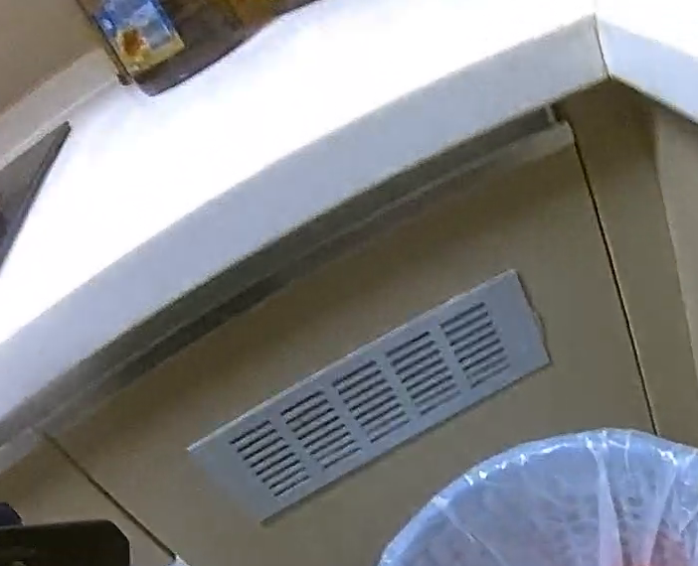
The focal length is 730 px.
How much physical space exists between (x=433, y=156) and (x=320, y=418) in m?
0.181

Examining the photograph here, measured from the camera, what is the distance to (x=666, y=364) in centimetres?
49.9

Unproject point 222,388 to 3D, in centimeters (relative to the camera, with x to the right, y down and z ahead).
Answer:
(-7.5, 5.9, 43.4)

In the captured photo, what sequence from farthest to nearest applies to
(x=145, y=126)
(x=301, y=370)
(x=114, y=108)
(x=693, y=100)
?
(x=114, y=108), (x=145, y=126), (x=301, y=370), (x=693, y=100)

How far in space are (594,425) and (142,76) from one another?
0.490 metres

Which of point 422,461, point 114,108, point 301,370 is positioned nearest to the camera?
point 301,370

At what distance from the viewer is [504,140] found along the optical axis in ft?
1.293

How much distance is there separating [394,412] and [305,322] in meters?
0.092

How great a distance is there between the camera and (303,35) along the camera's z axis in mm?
572

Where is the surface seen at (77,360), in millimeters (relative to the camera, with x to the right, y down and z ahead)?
(-146, 34, 379)

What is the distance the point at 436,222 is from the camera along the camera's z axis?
0.412 meters

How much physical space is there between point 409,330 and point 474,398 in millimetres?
75

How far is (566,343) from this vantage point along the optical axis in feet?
1.550

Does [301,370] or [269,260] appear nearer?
[269,260]

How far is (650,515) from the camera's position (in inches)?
16.72

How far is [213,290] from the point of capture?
398 millimetres

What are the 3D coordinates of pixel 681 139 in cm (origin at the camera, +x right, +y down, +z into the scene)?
(17.3, -8.4, 37.2)

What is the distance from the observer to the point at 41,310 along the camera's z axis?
0.365 metres

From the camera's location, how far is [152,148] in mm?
506

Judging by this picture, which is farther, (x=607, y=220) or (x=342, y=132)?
(x=607, y=220)

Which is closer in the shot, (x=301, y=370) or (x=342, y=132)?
(x=342, y=132)

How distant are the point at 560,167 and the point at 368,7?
9.28 inches

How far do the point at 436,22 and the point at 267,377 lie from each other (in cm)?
23.5
